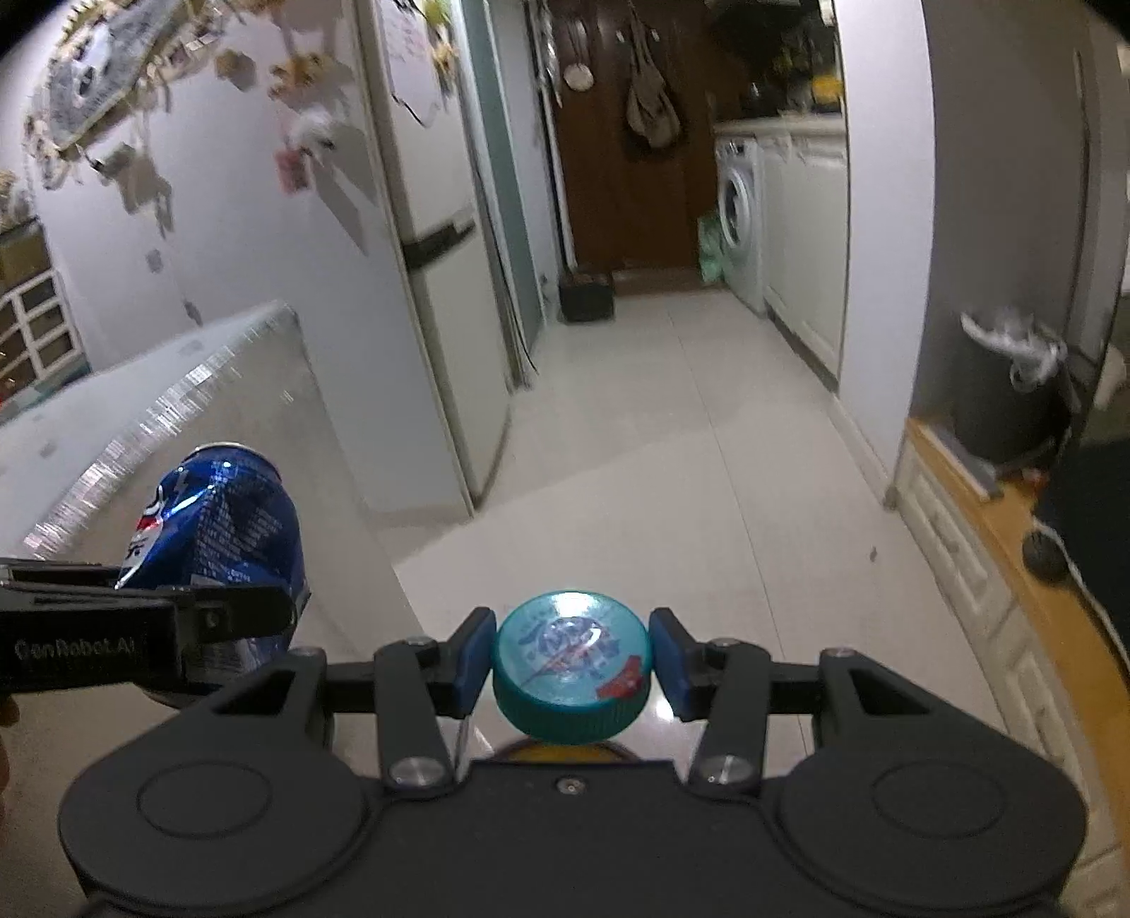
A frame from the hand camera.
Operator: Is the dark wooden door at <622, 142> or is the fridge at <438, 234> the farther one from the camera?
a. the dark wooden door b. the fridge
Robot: a
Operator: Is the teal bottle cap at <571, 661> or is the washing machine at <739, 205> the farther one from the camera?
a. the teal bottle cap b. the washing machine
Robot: b
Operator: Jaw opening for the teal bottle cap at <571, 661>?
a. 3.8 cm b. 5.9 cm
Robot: a
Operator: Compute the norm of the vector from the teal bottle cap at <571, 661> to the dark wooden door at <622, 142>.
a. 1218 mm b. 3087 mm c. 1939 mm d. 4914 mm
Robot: b
